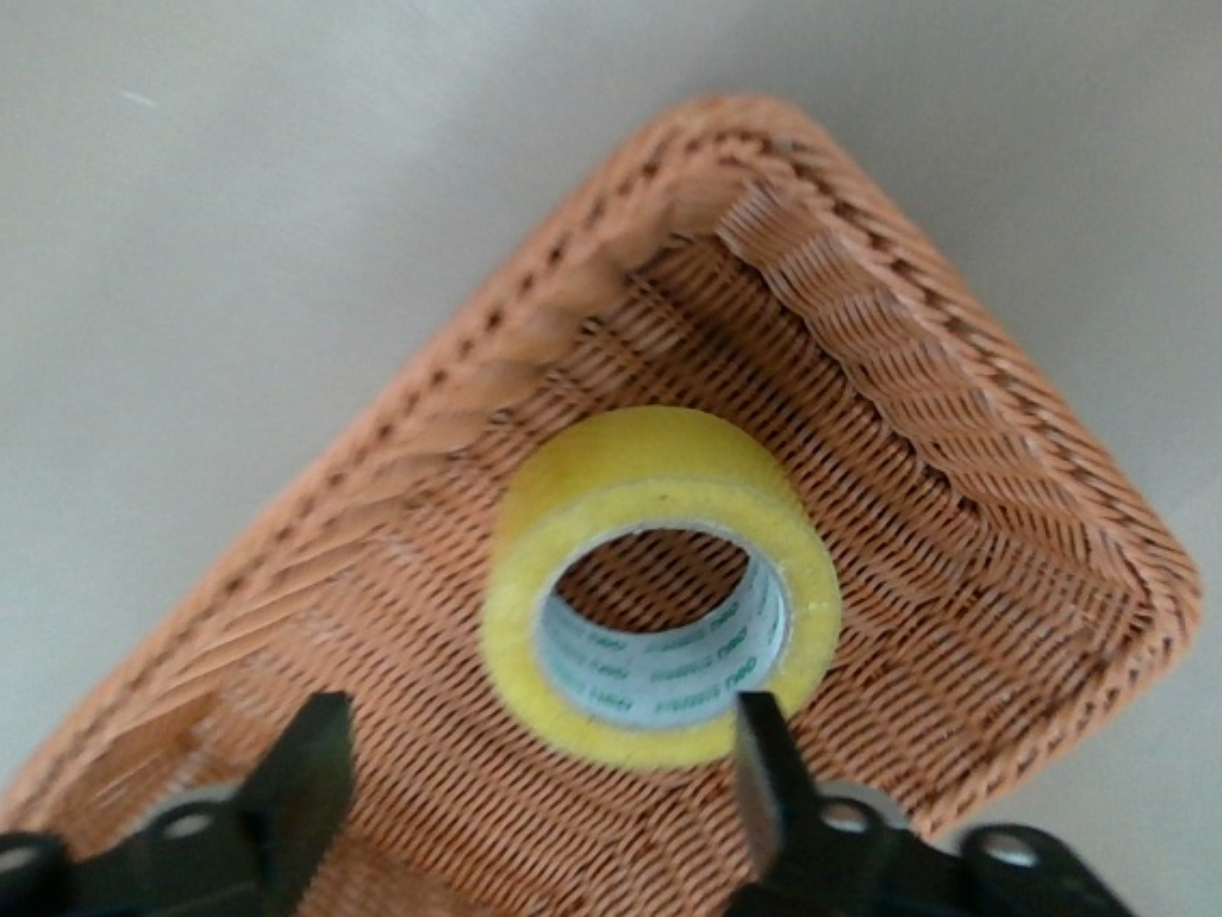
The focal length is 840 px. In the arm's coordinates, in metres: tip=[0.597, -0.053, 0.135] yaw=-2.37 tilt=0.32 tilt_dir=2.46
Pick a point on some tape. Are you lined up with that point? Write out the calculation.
Tape: pixel (659, 586)
Where the gripper would land: (547, 518)
Error right in the picture ≈ 0.038 m
Error up in the picture ≈ -0.062 m
Picture right, in the arm's axes = (cos(yaw), sin(yaw)) = (cos(-2.37), sin(-2.37)) = (-0.717, -0.697)
Picture up, in the arm's axes = (-sin(yaw), cos(yaw)) = (0.697, -0.717)
Move = error right * picture right + error up * picture up = 0.038 * (-0.717, -0.697) + (-0.062) * (0.697, -0.717) = (-0.070, 0.018) m
Target = tip + move = (0.597, -0.053) + (-0.070, 0.018) = (0.527, -0.035) m
Length of the move = sqrt((-0.070)^2 + 0.018^2) = 0.072 m
Lined up (within 0.02 m)? 0.072 >= 0.02, so no
